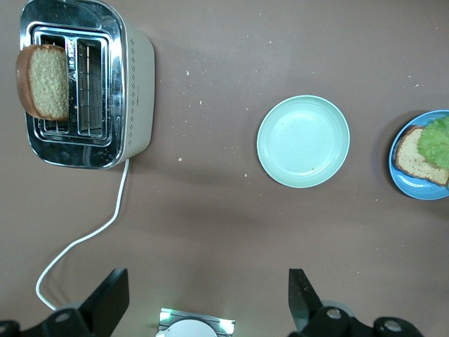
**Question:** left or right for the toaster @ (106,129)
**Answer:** left

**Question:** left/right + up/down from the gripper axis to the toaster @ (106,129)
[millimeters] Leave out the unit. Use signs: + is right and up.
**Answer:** [-174, 104]

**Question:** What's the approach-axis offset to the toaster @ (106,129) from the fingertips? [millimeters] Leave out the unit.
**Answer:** 260

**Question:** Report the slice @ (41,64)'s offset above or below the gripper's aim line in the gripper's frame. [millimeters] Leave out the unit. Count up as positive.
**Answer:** 190

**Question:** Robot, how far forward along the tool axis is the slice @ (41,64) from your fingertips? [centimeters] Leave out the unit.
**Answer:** 22.3

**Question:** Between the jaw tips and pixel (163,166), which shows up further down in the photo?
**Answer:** the jaw tips

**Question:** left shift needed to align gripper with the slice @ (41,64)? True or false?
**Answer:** true

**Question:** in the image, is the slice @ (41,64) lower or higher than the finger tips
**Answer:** higher

